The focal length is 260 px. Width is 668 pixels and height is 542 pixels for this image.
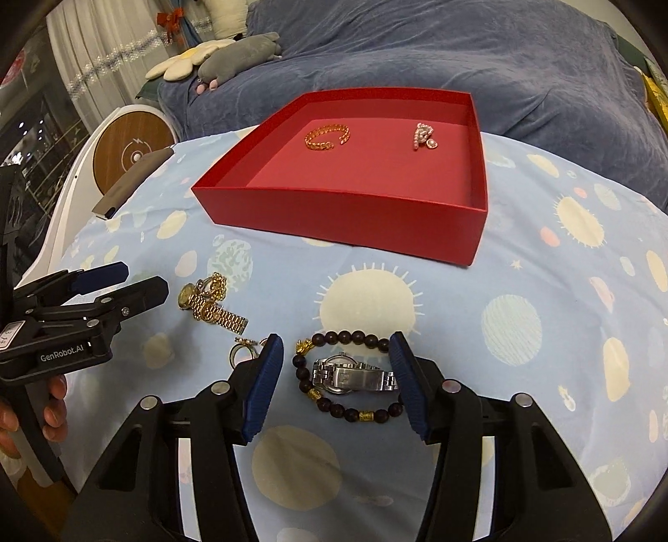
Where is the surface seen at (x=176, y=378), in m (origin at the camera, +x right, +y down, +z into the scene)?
(-0.116, 0.080, 0.151)

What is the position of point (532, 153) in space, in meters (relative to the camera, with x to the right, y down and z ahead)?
(0.246, -0.146, 0.223)

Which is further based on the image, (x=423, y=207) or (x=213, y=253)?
(x=213, y=253)

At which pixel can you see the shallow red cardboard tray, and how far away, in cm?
(347,217), 16.5 cm

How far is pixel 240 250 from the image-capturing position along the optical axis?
0.207 meters

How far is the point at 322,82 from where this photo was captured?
646 mm

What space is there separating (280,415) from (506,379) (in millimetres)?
132

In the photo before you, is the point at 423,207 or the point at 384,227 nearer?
the point at 423,207

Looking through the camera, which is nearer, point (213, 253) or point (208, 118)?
point (213, 253)

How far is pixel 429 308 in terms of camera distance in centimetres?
15.1

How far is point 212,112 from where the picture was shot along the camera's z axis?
0.841 metres

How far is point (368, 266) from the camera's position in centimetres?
17.6

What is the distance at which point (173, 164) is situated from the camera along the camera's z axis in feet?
1.287

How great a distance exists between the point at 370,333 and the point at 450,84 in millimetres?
708

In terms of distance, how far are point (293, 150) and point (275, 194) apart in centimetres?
16.4

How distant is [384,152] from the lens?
25.7 centimetres

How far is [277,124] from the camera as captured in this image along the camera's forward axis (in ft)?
0.949

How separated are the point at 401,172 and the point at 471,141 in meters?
0.088

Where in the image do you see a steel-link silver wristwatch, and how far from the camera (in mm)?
[355,377], 121 mm
